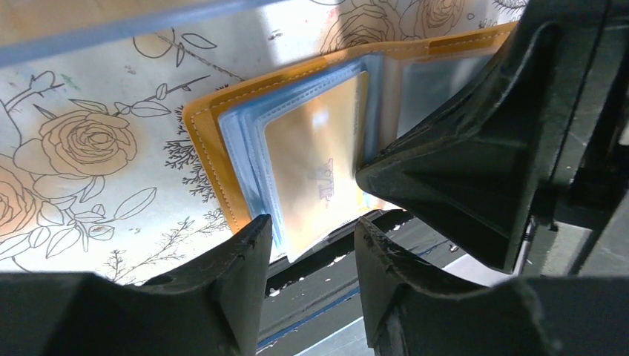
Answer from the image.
<question>If a laser pointer held at the grey leaf at (x=140, y=199) put its dot on the pale gold credit card at (x=313, y=136), in which direction across the image was it shining, left or right?</question>
<answer>Right.</answer>
<question>Treating the picture as a map oriented with south at the top, which is further south: the grey leaf at (x=140, y=199) or the pale gold credit card at (x=313, y=136)?</question>
<answer>The pale gold credit card.</answer>
<question>Suppose a bug flipped the camera feed horizontally. Would the grey leaf at (x=140, y=199) then show up to the left or right of the pale gold credit card at (x=313, y=136)?</question>
<answer>Right.</answer>
